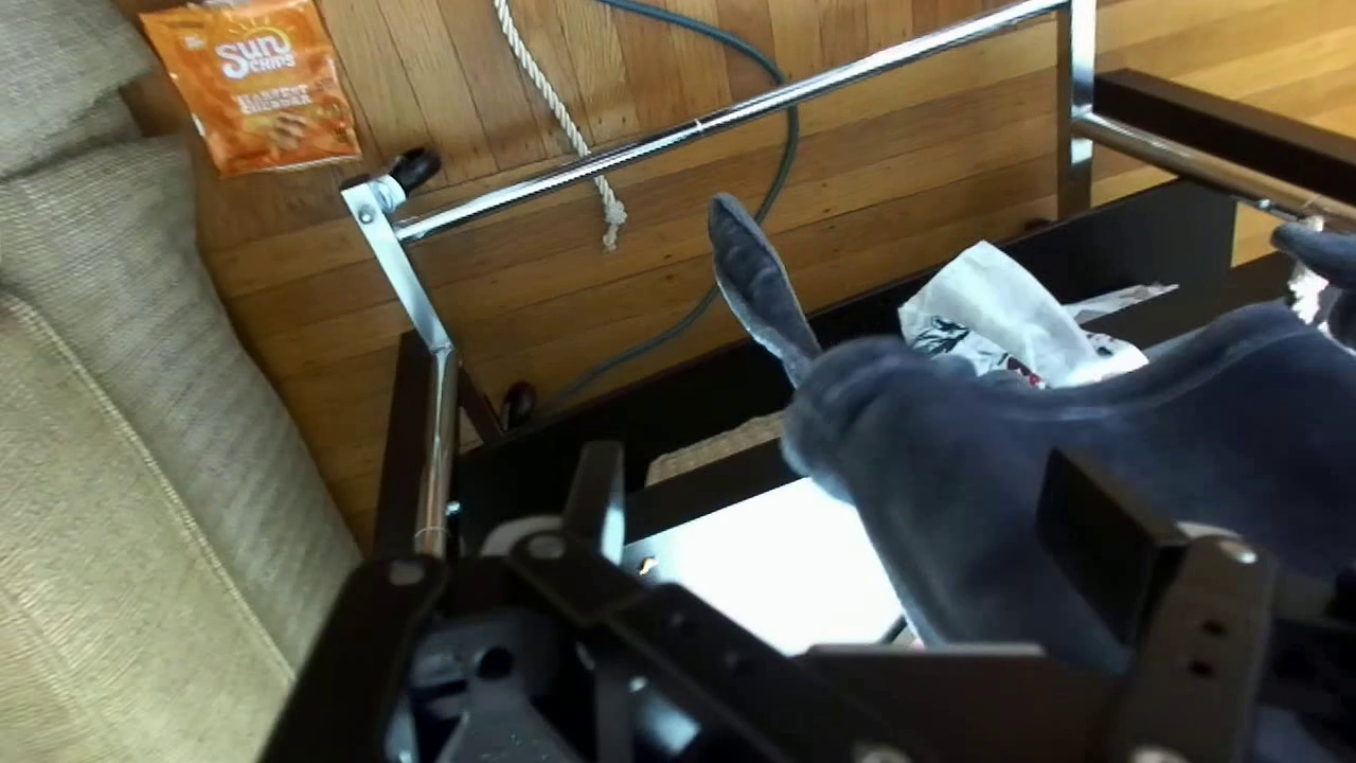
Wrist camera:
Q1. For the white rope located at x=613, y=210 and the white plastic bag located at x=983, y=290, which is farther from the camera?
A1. The white rope is the more distant one.

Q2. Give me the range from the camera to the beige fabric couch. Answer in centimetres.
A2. The beige fabric couch sits about 53.3 centimetres away.

